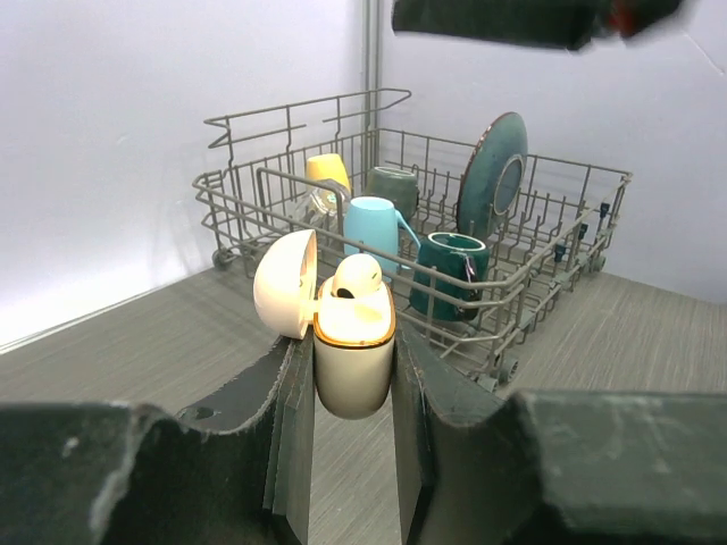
Input: Based on this photo, what's the distance between the point at x=28, y=28 and the point at x=526, y=318 (centimetres)? Tell me briefly.
Output: About 65.0 cm.
Input: I'd like to know the distance between the point at x=527, y=362 and the point at x=335, y=332. (in centimetres) Tell me briefly.
Output: Around 46.5 cm.
Input: How far away from the viewer does the point at x=526, y=318 sit (centimetres)? Tell me briefly.
Output: The camera is 51.9 cm from the point at x=526, y=318.
Input: Check whether the point at x=579, y=86 lies at a greater depth than the point at x=47, y=323.
Output: yes
